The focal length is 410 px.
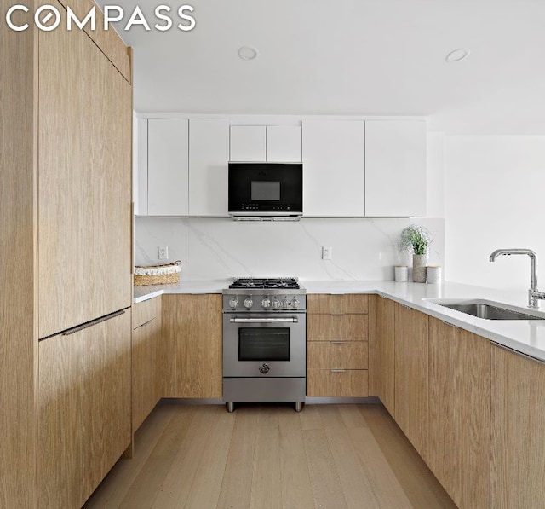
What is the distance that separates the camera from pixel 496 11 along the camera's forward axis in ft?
6.57

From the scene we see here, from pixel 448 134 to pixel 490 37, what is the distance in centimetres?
170

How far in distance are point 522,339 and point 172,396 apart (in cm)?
240

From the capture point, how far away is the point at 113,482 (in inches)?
80.0

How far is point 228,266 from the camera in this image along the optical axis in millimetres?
3588

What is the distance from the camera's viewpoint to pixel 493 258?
2012mm

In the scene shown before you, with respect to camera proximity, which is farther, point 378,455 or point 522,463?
point 378,455

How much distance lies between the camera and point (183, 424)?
273 centimetres

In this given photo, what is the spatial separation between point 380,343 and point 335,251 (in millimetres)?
994

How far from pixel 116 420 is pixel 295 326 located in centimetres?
136

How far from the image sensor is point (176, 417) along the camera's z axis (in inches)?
112

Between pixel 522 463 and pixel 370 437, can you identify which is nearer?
pixel 522 463

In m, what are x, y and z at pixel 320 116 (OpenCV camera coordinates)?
(0.40, -1.13, 3.36)

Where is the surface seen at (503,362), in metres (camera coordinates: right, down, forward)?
(0.74, 0.35, 1.31)

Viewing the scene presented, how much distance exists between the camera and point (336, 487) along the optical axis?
1.99 metres

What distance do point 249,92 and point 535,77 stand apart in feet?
6.21

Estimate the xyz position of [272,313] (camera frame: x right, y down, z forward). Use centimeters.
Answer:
(0, 43, 296)

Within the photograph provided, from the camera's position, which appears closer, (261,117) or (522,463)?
(522,463)

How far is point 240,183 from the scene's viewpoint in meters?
3.15

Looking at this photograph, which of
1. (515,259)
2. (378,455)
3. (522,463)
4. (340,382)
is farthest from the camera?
(515,259)

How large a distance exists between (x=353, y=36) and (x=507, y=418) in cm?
196

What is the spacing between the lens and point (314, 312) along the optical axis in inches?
117

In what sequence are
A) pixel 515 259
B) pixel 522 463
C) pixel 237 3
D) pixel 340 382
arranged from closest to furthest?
pixel 522 463, pixel 237 3, pixel 340 382, pixel 515 259
